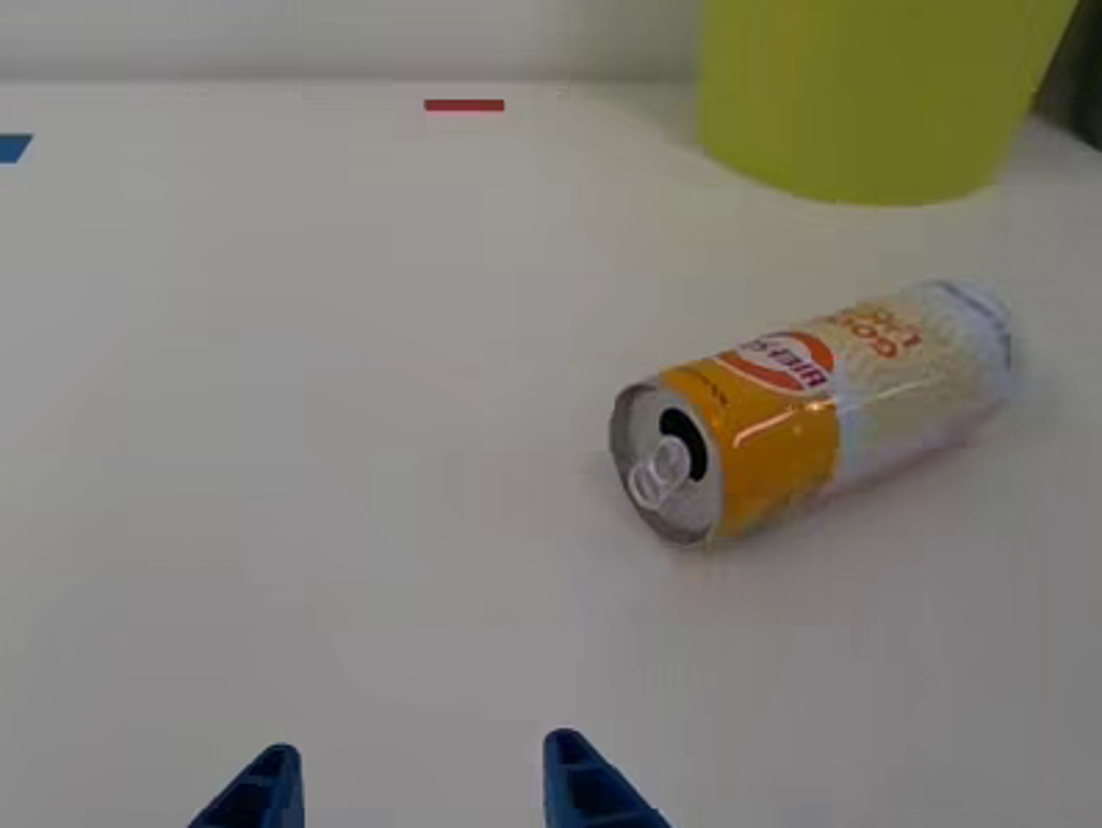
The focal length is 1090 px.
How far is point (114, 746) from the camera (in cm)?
27.3
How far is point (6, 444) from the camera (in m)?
0.370
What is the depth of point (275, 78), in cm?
64.6
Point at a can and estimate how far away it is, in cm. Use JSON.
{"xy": [743, 438], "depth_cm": 30.5}
